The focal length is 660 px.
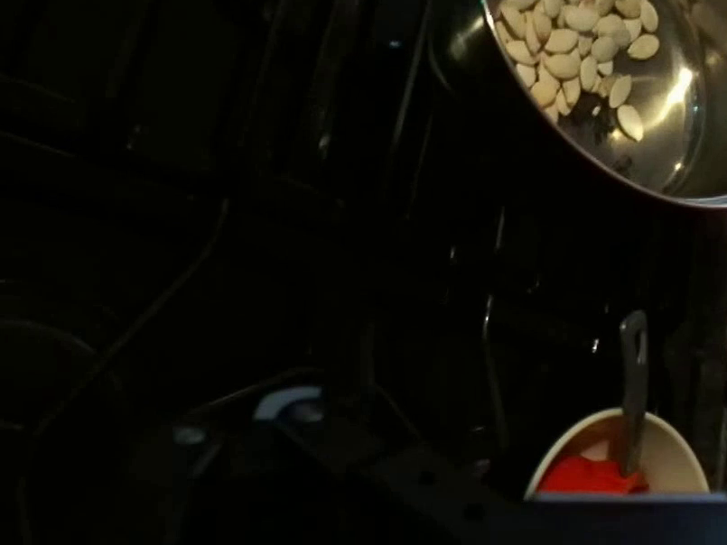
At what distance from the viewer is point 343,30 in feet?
1.045

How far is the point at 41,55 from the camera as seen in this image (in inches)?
10.61

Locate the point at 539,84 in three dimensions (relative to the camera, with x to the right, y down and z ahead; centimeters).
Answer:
(8.5, -9.1, 31.5)

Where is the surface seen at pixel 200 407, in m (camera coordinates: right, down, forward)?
(-0.063, 0.053, 0.265)

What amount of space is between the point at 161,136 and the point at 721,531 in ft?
0.821

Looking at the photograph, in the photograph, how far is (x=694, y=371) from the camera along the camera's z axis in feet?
1.501

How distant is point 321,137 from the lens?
1.007 ft

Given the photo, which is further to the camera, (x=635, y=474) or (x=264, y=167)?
(x=264, y=167)

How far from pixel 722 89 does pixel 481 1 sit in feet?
0.610

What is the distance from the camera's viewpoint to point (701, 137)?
13.28 inches

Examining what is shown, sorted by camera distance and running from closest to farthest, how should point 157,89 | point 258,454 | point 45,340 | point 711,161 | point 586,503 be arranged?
1. point 586,503
2. point 258,454
3. point 45,340
4. point 157,89
5. point 711,161

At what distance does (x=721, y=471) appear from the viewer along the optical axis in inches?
17.14

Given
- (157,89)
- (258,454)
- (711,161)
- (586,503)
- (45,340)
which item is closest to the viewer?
(586,503)

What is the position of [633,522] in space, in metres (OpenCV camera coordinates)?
(0.037, 0.035, 0.088)

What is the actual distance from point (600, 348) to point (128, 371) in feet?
0.799

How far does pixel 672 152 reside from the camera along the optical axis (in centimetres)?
33.9

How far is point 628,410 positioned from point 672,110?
18.5cm

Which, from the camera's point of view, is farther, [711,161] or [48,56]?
[711,161]

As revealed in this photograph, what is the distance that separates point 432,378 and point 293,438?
8.40 inches

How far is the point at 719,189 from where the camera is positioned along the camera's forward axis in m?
0.291

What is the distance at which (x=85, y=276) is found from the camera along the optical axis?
26.2 centimetres

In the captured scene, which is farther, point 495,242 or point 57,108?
point 495,242
